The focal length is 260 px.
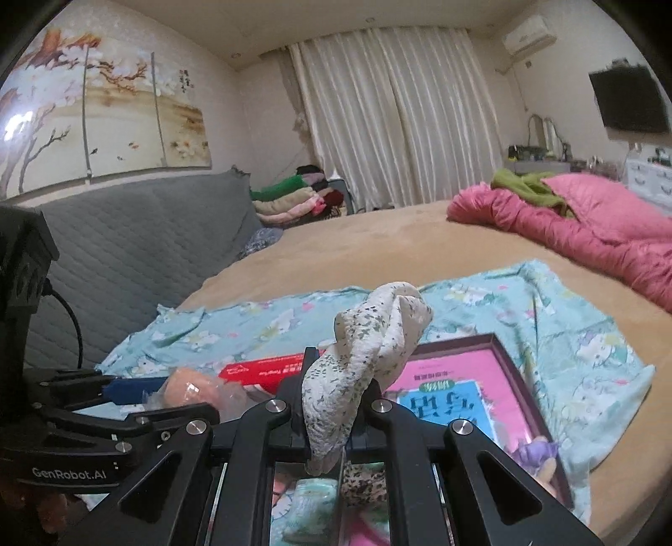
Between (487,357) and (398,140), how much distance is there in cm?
277.2

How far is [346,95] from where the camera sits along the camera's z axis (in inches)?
89.86

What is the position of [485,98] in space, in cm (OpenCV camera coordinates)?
(182.6, -225.1, 204.4)

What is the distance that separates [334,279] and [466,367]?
0.510m

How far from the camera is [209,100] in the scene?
1.685m

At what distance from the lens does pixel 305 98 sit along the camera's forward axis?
228.6cm

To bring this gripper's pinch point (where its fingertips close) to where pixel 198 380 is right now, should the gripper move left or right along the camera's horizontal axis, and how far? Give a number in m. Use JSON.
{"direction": "left", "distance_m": 0.079}

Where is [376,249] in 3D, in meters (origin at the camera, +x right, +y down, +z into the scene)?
(0.171, -0.146, 0.970)

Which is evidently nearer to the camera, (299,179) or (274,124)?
(299,179)

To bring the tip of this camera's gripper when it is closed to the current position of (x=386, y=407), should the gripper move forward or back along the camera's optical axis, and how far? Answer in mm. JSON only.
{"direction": "back", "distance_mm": 50}

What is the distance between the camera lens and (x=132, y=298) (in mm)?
720

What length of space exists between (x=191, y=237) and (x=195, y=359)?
821 millimetres

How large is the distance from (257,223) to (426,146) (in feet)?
6.656

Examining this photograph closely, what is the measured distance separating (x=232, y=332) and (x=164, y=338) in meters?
0.213

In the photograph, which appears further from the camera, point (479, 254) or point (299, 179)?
point (299, 179)

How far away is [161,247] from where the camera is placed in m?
0.925

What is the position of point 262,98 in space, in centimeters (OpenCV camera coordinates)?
(-80.9, -221.0, 237.0)

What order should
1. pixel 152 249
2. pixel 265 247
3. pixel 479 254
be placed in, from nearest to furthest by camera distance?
pixel 479 254 < pixel 152 249 < pixel 265 247

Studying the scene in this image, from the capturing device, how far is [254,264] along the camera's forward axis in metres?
1.168

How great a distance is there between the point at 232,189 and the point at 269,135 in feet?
4.516

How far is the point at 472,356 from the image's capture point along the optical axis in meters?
0.350

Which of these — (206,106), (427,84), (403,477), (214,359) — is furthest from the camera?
(427,84)

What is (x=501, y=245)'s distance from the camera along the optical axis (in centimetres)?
72.1

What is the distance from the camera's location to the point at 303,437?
7.1 cm

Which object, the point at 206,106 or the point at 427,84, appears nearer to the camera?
the point at 206,106

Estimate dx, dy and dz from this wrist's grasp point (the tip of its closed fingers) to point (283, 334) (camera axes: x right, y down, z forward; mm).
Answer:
(-110, 69, 444)

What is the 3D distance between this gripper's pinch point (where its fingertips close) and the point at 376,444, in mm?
62
